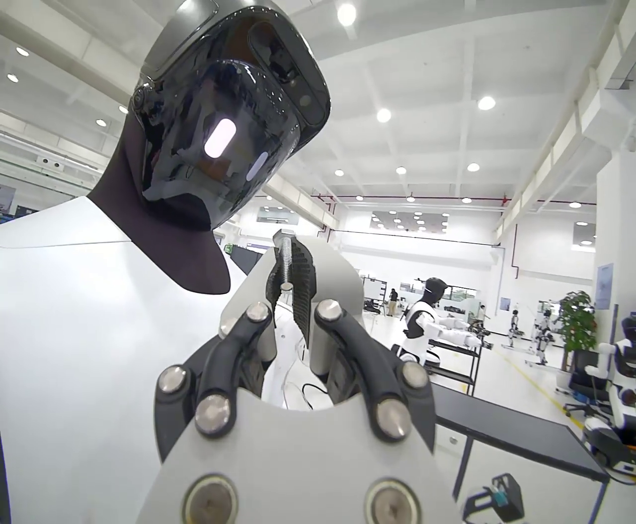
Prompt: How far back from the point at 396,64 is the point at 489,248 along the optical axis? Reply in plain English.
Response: Relative to the point at 396,64, the point at 489,248 is further back by 2.95m.

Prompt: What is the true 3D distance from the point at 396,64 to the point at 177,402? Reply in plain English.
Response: The distance separating the point at 396,64 and the point at 177,402 is roughly 4.81m.

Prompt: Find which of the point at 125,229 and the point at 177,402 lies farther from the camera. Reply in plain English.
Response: Looking at the point at 125,229 and the point at 177,402, the one further back is the point at 125,229.

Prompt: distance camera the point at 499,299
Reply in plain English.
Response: The distance from the camera to the point at 499,299 comes out to 6.08m.

